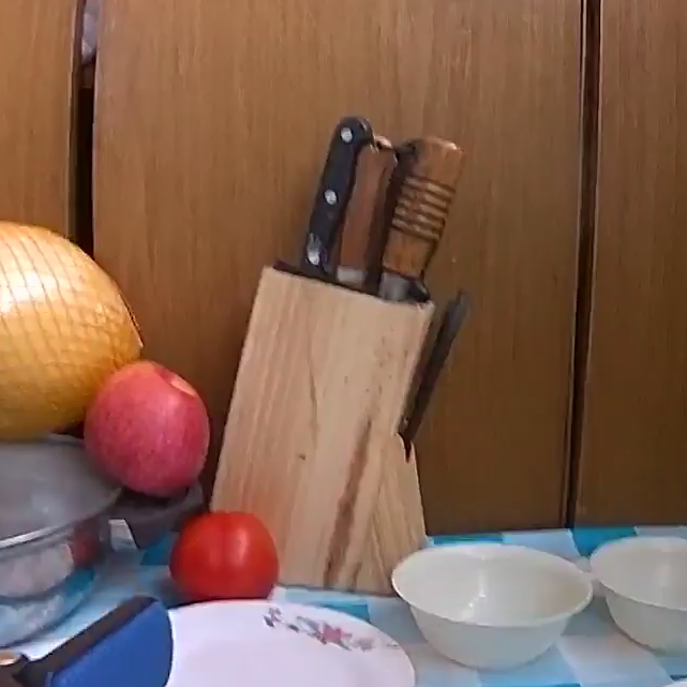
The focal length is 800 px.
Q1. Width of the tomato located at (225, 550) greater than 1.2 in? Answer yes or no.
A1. Yes

